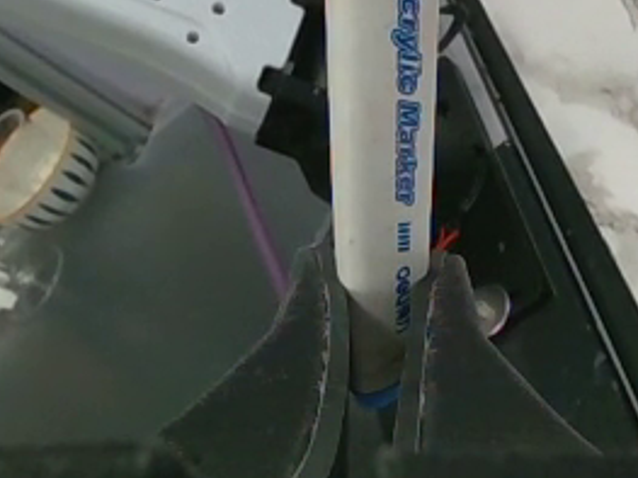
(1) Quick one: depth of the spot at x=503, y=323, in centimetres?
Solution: ~48.1 cm
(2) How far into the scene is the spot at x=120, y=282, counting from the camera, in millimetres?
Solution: ~742 mm
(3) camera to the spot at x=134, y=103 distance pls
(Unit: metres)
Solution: ~0.816 m
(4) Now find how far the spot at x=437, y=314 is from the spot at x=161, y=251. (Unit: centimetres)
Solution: ~62.4 cm
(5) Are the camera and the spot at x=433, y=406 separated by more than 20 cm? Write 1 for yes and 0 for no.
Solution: 0
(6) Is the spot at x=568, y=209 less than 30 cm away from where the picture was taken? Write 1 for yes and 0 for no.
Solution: 0
